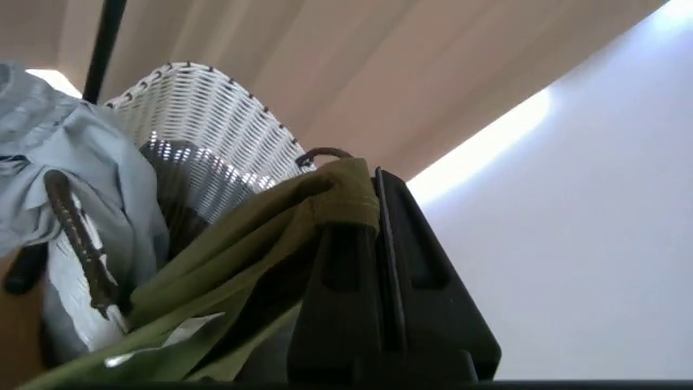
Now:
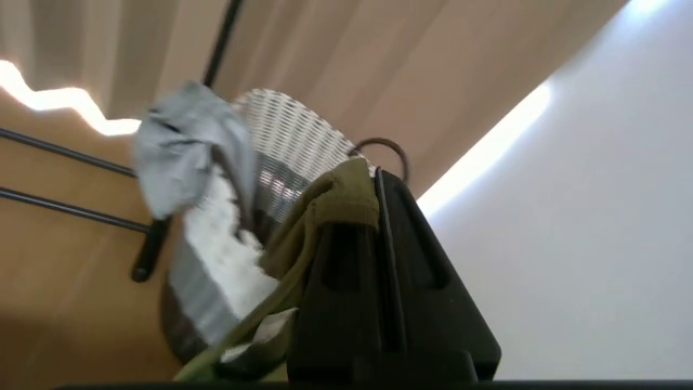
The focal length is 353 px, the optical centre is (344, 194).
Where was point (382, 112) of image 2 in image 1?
[354, 97]
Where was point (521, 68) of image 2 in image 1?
[522, 67]
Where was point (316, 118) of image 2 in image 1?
[260, 109]
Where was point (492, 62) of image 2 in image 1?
[490, 55]
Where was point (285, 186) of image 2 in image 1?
[221, 185]
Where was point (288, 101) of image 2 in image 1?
[225, 82]
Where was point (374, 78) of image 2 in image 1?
[347, 56]
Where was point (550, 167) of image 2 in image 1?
[538, 194]
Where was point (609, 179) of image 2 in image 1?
[603, 223]
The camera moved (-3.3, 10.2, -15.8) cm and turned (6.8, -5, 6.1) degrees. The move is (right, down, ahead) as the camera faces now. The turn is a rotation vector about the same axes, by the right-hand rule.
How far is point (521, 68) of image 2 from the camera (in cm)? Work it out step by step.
In image 1: (522, 67)
Lens distortion: small
With the camera's turn undone = (522, 67) rotated by (-6.8, 5, -6.1) degrees = (542, 88)
Shift in x = 542 - 521 = 21 px
Pixels from centre = 542 - 344 = 198 px
Depth = (focal length * move right - pixels from centre * move ahead) / shift = (353 * (-3.3) - 198 * (-15.8)) / 21 = (-1164.9 - (-3128.4)) / 21 = 1963.5 / 21 = 93.5 cm
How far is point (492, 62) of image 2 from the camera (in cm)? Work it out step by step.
In image 1: (490, 55)
Lens distortion: small
With the camera's turn undone = (490, 55) rotated by (-6.8, 5, -6.1) degrees = (507, 81)
Shift in y = 81 - 62 = 19 px
Pixels from centre = 81 - 194 = -113 px
Depth = (focal length * move down - pixels from centre * move ahead) / shift = (353 * 10.2 - (-113) * (-15.8)) / 19 = (3600.6 - 1785.4) / 19 = 1815.2 / 19 = 95.5 cm
